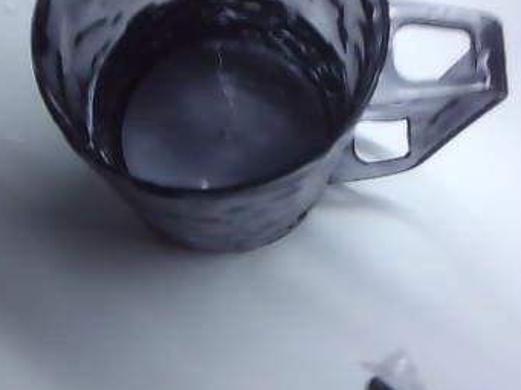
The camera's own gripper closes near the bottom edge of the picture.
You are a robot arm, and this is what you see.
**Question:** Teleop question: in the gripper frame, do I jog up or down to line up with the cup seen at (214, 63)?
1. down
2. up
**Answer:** 1

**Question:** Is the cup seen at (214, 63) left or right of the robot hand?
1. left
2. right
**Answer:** 2

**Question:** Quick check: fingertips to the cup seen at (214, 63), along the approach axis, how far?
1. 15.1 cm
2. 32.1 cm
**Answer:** 1

